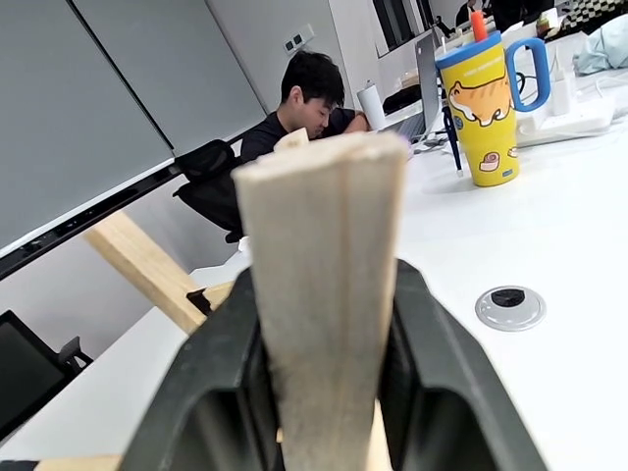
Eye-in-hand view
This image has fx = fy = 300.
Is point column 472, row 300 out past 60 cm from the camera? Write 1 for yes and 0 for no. 0
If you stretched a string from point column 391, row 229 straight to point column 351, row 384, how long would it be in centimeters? Estimated: 3.6 cm.
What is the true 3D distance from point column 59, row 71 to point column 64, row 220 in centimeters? They're about 74.6 cm apart.
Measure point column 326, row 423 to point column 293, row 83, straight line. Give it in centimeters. That's roughly 111.1 cm.
